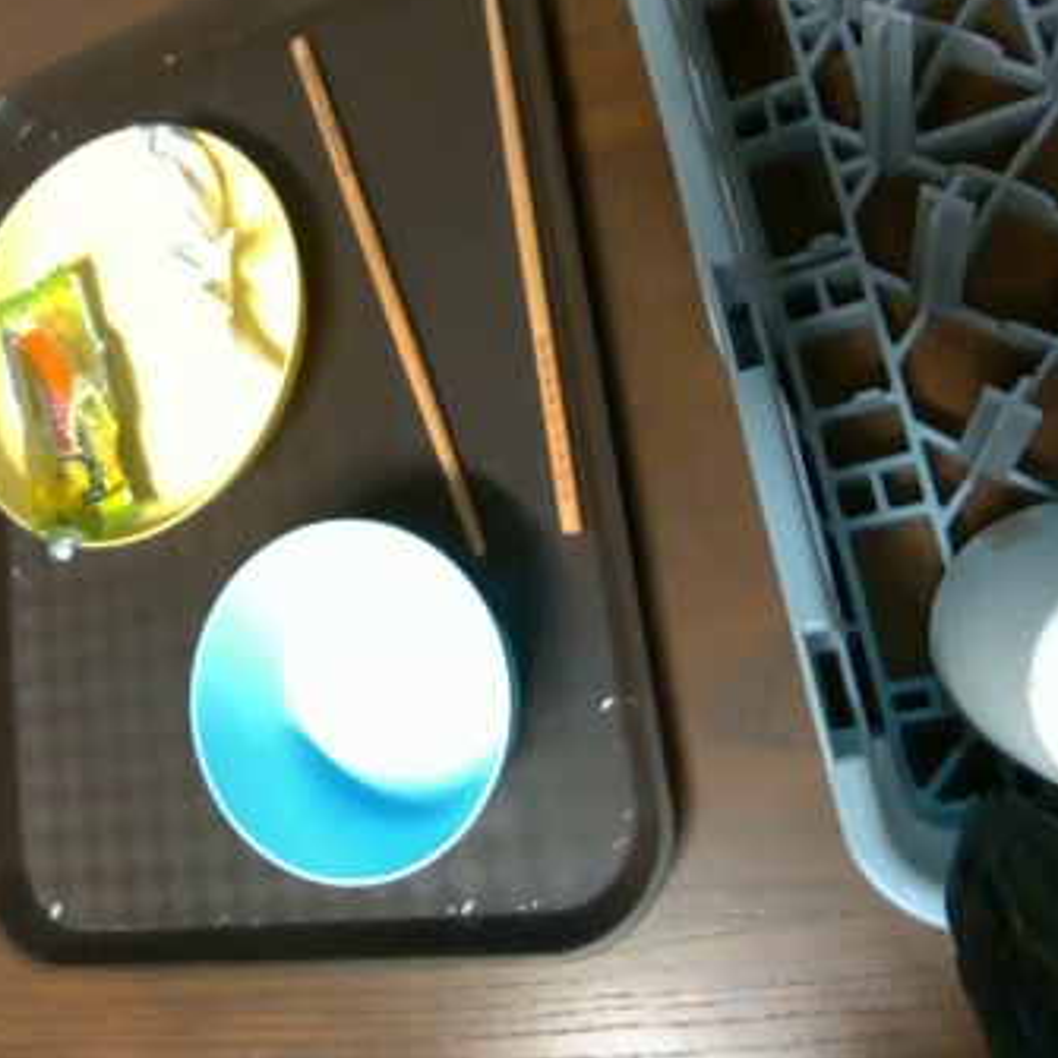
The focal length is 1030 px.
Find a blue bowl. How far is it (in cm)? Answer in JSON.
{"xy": [348, 772], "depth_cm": 38.1}
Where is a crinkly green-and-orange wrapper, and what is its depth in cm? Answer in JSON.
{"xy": [80, 500], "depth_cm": 43.5}
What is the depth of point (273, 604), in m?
0.372
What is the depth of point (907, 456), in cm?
30.8
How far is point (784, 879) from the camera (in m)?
0.320
